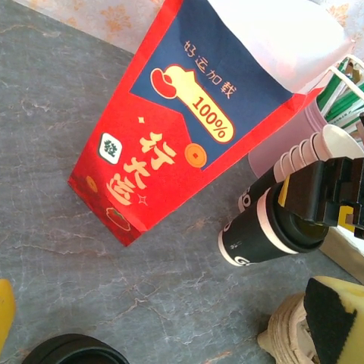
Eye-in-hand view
the coffee cup at (262, 228) side relative to gripper (left/right)	Right.
end effector approach offset of the coffee cup at (262, 228)	9.0 in.
